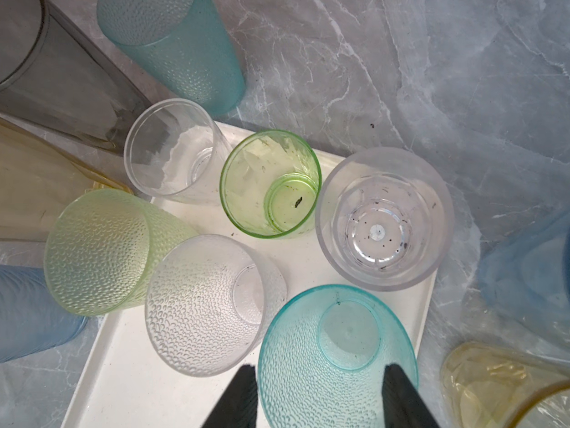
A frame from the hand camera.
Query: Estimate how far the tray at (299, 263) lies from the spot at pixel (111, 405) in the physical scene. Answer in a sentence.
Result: The spot at pixel (111, 405) and the tray at (299, 263) are 20.6 centimeters apart.
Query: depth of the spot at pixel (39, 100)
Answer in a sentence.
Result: In this image, the depth of the spot at pixel (39, 100) is roughly 23.1 centimeters.
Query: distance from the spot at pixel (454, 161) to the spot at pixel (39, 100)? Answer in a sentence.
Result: Between the spot at pixel (454, 161) and the spot at pixel (39, 100), the distance is 32.3 centimeters.
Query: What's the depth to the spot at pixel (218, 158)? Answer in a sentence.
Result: The photo places the spot at pixel (218, 158) at a depth of 23.8 centimeters.
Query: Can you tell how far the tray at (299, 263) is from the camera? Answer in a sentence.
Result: The range from the camera to the tray at (299, 263) is 28.1 centimeters.
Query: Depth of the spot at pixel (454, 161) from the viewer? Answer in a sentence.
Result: From where the picture was taken, the spot at pixel (454, 161) is about 26.3 centimeters away.
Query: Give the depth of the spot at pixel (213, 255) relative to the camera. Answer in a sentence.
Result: The photo places the spot at pixel (213, 255) at a depth of 19.7 centimeters.
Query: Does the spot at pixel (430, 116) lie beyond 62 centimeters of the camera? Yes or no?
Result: No
